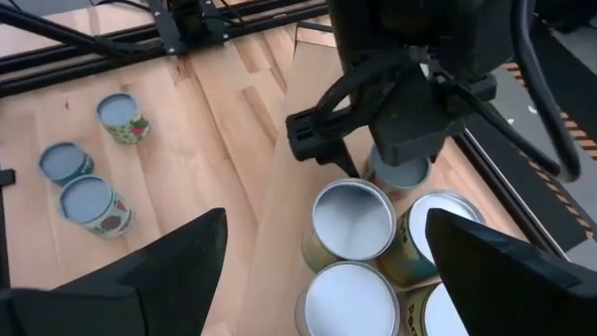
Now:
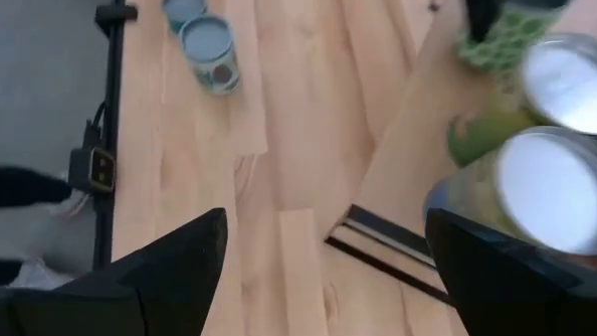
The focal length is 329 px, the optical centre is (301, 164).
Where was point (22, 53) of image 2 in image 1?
out of view
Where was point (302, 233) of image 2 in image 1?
out of view
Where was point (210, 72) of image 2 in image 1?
[98, 226]
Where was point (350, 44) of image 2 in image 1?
[228, 155]
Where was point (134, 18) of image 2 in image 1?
[12, 183]
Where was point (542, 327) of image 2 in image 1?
on the gripper
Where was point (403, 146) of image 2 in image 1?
[269, 268]
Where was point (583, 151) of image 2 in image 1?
[367, 271]
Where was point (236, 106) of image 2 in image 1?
[134, 242]
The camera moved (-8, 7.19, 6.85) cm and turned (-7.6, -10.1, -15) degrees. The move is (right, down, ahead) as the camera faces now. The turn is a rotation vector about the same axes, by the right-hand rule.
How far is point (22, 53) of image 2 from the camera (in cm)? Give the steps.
Same point in image 1: out of view, so can't triangulate
Depth by eye ≈ 141.1 cm
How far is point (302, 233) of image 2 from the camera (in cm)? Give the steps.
Same point in image 1: out of view, so can't triangulate
Depth by eye ≈ 39.6 cm
